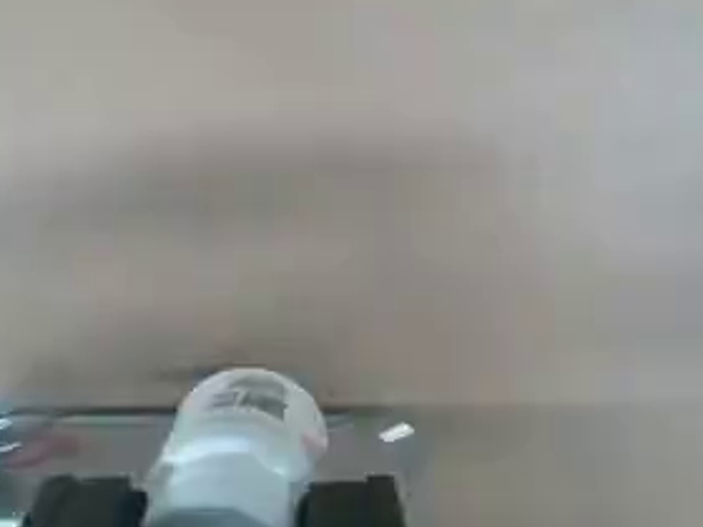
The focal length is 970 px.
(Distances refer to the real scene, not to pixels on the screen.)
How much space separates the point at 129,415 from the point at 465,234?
5.68 inches

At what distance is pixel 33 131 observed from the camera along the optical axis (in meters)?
0.364

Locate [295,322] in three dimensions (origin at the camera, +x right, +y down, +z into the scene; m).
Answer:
(-0.021, 0.022, 0.362)

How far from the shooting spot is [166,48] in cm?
35.4

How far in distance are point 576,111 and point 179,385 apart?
0.580 ft

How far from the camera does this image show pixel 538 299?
1.150 ft

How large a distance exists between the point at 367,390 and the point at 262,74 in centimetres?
12.2

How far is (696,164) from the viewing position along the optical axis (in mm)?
339

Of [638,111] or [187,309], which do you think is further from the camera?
[187,309]

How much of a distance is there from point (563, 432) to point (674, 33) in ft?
0.473

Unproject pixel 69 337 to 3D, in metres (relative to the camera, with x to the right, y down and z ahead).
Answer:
(-0.110, 0.029, 0.373)

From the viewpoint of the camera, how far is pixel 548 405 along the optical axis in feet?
1.165

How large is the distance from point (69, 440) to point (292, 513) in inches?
8.20

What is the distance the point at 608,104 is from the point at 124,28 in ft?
0.581

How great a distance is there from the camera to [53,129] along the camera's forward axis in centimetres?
36.3

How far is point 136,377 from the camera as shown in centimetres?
37.1

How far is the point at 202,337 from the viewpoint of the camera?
0.366m

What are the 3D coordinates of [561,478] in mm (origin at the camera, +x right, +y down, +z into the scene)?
(74, 77, 358)

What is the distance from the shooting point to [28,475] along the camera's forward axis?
0.286 metres
